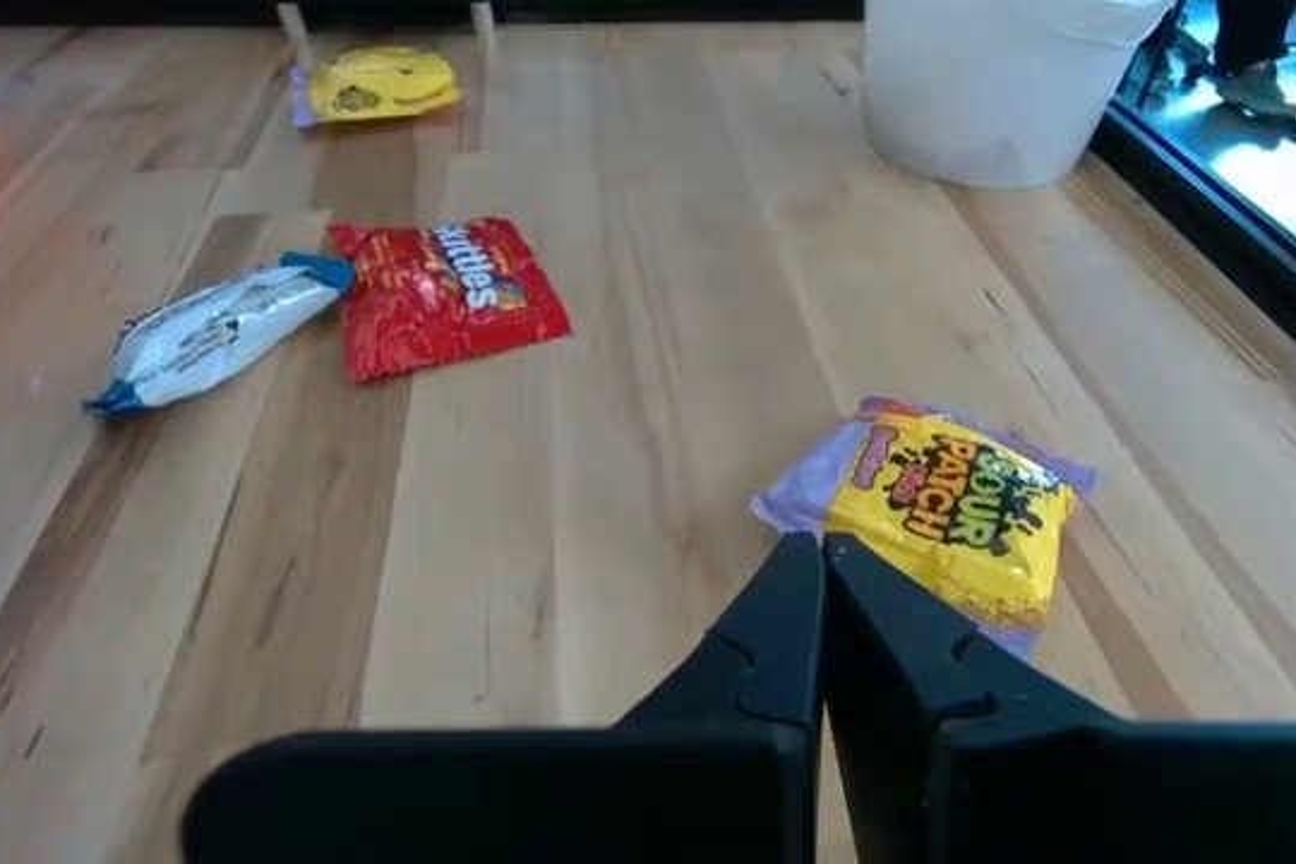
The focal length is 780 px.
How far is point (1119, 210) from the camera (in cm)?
35.8
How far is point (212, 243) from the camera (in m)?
0.299
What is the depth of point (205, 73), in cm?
40.7
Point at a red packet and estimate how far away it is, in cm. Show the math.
Pixel: (454, 301)
Endpoints: (343, 303), (546, 277)
Size in pixels = sqrt((546 - 343)^2 + (303 - 277)^2) = 205 px
Physical size: about 6.8 cm
Distance = focal length * physical size / size in pixels = 780 * 6.8 / 205 = 25.9 cm
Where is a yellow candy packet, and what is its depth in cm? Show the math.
Pixel: (927, 483)
Endpoints: (825, 442), (1057, 563)
Size in pixels = sqrt((1057 - 825)^2 + (563 - 442)^2) = 262 px
Physical size: about 6.7 cm
Distance = focal length * physical size / size in pixels = 780 * 6.7 / 262 = 19.9 cm
